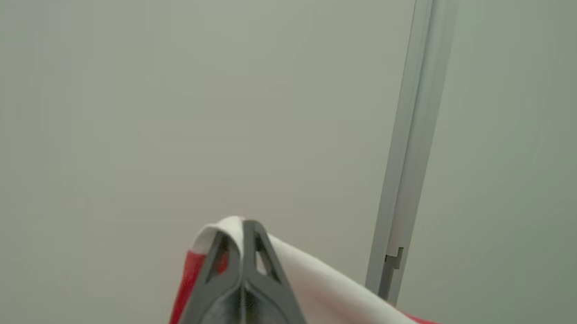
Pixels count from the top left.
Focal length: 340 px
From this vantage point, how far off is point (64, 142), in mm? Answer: 337 mm.
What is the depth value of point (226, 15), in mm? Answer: 393 mm.
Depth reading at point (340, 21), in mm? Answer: 446 mm.
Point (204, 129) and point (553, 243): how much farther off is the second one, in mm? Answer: 247 mm.
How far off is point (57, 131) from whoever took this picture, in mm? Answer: 334 mm.
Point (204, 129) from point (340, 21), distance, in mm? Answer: 213 mm.
